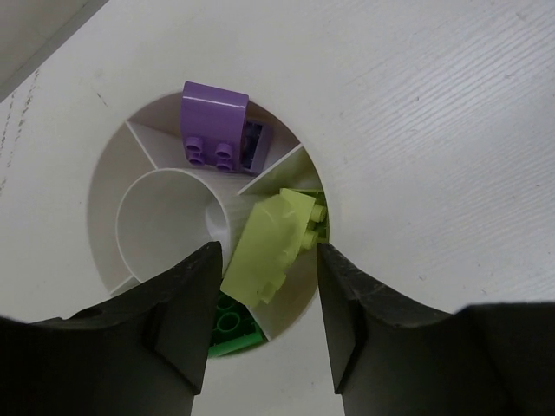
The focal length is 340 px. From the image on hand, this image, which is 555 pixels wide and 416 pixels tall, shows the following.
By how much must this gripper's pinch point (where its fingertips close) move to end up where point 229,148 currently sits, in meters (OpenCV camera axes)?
(-0.020, -0.050, 0.027)

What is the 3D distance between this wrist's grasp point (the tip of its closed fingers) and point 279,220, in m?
0.022

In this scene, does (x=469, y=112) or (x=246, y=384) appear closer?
(x=469, y=112)

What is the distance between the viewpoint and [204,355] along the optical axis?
4.73 inches

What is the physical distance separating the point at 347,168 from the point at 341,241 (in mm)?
55

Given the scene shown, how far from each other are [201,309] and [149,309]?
42 mm

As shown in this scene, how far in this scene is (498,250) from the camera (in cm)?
23.0

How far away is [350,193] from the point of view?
0.253 m

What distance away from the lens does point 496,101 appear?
0.224m

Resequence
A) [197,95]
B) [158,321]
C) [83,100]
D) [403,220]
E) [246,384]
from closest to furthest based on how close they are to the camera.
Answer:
[158,321] < [197,95] < [403,220] < [246,384] < [83,100]

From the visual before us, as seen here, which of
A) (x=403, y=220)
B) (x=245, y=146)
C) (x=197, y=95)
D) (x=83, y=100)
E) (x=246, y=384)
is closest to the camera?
(x=197, y=95)

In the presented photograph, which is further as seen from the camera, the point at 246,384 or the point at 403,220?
the point at 246,384

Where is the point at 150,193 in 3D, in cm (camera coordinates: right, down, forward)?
(-6.6, -1.0, 17.3)

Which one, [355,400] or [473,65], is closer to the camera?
[355,400]

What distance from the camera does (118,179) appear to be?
0.671 feet

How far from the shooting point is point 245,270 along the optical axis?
0.528 feet

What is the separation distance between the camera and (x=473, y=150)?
0.753 ft

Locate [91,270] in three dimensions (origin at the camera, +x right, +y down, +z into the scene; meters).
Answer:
(-0.180, 0.055, 0.322)

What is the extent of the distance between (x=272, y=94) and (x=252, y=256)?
0.152 meters

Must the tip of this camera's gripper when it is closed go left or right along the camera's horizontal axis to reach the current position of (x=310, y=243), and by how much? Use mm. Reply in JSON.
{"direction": "right", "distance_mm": 22}

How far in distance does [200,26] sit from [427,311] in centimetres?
28.3

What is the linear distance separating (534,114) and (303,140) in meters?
0.153

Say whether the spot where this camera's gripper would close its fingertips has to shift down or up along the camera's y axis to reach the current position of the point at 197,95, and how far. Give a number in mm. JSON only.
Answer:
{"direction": "up", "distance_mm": 73}

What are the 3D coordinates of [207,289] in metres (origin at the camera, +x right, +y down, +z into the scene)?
(-0.027, 0.029, 0.127)

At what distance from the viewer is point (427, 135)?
0.775 ft

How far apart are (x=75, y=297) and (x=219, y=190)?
0.261m

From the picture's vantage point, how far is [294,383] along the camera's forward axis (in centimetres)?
27.6
